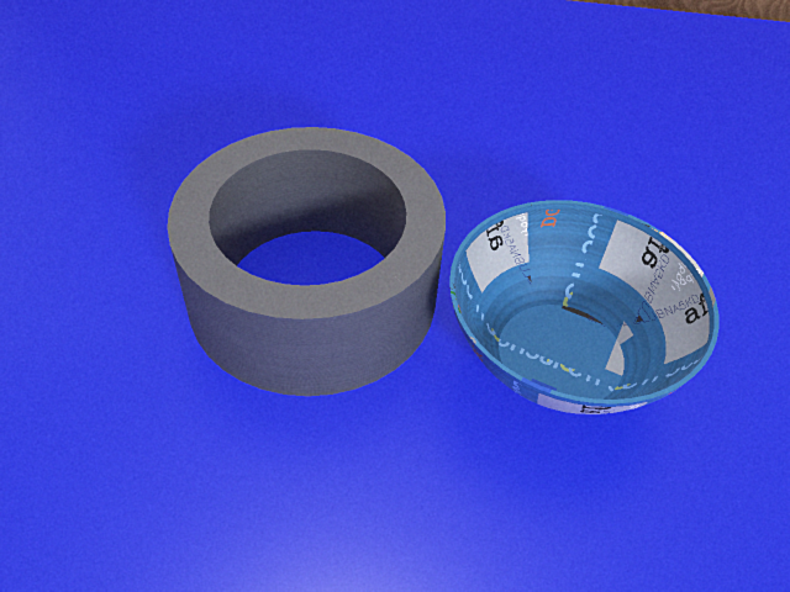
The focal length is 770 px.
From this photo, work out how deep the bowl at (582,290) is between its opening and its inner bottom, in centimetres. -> 3.9
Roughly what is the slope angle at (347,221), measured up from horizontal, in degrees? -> 90
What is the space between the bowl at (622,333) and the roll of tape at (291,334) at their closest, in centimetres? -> 0.5
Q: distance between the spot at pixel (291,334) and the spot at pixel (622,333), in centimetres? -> 14.0
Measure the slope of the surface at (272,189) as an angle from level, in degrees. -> 90
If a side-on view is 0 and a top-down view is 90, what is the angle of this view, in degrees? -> 49
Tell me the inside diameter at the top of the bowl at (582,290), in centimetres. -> 9.6
